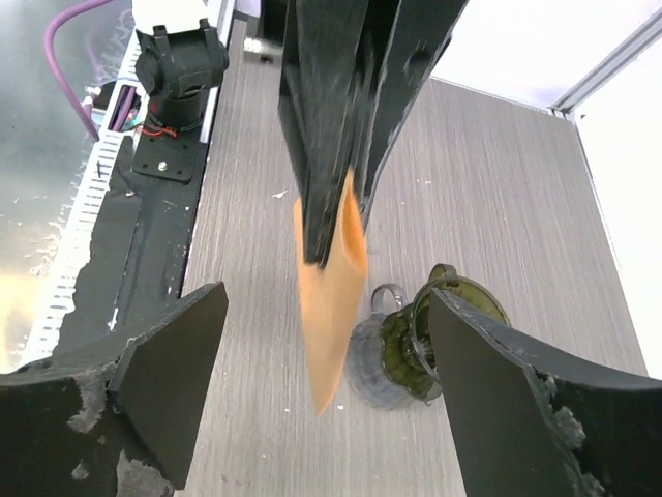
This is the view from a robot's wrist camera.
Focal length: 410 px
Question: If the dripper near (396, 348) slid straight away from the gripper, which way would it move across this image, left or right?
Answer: Right.

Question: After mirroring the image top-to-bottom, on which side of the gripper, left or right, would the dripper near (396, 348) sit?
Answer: Right.

